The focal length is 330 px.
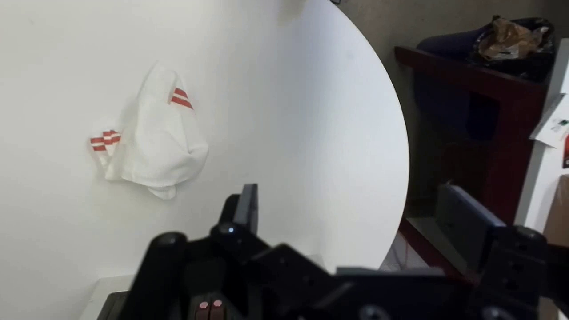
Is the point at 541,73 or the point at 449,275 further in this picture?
the point at 449,275

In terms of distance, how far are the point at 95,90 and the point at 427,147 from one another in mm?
1476

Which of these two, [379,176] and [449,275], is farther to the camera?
[449,275]

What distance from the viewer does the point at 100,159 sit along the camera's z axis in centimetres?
55.6

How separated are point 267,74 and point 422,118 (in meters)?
1.203

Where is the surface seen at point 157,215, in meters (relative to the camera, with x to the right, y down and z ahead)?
(-0.248, 0.106, 0.632)

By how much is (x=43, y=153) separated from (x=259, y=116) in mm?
378

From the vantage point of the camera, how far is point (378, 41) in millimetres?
1415

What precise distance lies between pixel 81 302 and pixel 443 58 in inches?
48.66

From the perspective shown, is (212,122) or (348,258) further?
(348,258)

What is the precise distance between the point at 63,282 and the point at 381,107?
28.13 inches

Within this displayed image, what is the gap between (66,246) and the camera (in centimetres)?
62.9

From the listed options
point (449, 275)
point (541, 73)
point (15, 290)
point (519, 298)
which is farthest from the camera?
point (449, 275)

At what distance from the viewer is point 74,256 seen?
2.092ft

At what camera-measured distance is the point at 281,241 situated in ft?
2.249

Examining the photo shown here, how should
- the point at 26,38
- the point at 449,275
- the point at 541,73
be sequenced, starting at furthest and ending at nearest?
1. the point at 449,275
2. the point at 541,73
3. the point at 26,38

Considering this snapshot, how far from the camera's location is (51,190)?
0.588m

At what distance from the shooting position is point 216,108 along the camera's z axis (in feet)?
1.895

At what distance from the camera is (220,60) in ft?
1.814

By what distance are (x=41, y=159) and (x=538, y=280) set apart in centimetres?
68.8

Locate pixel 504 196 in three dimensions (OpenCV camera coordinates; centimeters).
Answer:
(56.8, 9.0, 84.5)

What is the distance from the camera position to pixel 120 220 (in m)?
0.625

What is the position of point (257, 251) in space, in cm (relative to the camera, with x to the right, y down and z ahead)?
(-0.9, 2.8, 10.2)
